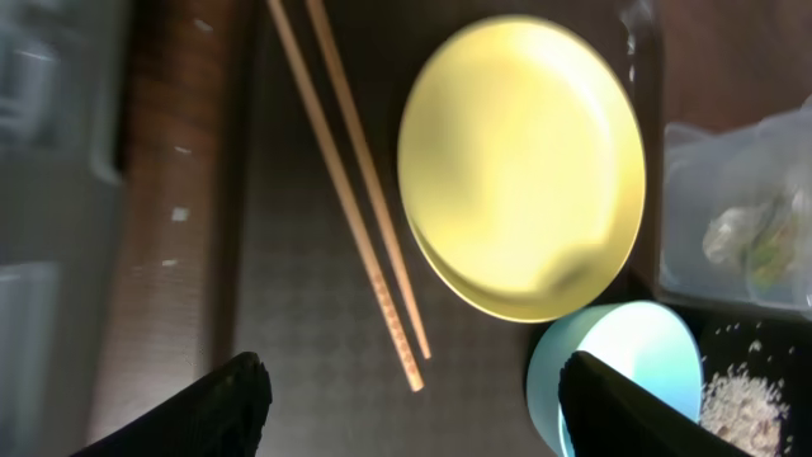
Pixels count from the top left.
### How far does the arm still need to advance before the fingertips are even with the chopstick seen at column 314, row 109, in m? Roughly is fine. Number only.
0.16

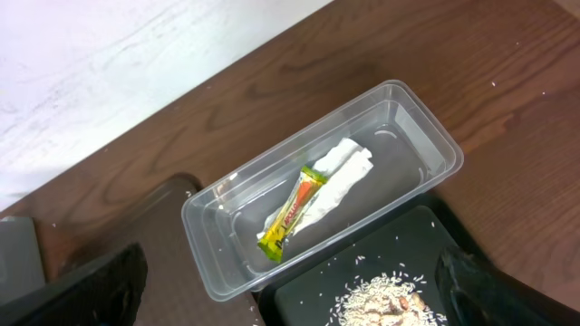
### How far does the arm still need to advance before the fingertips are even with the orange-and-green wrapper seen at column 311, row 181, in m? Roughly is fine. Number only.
0.30

